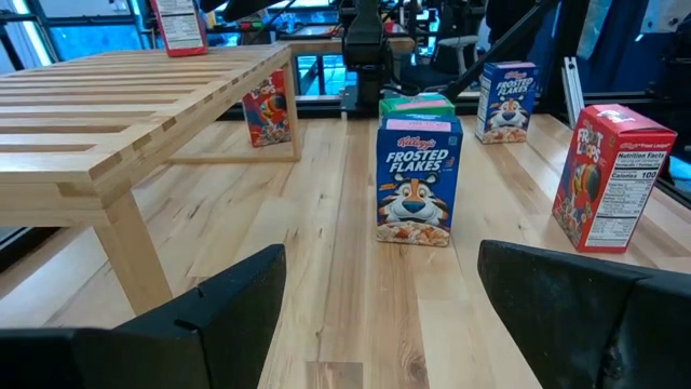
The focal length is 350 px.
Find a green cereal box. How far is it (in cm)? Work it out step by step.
Position in the image: (428, 103)
Opposite edges: (380, 109), (451, 103)
Size in the image = sqrt((451 - 380)^2 + (109 - 103)^2) = 71 px
True size: about 7.5 cm
Distance = focal length * true size / size in the image = 350 * 7.5 / 71 = 37.0 cm
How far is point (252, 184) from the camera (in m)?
0.506
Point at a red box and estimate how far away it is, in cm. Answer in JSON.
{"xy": [622, 144], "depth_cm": 29.0}
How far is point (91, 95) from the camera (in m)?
0.264
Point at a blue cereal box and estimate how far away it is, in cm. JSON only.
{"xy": [418, 138], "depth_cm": 31.4}
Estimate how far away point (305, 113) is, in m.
0.751
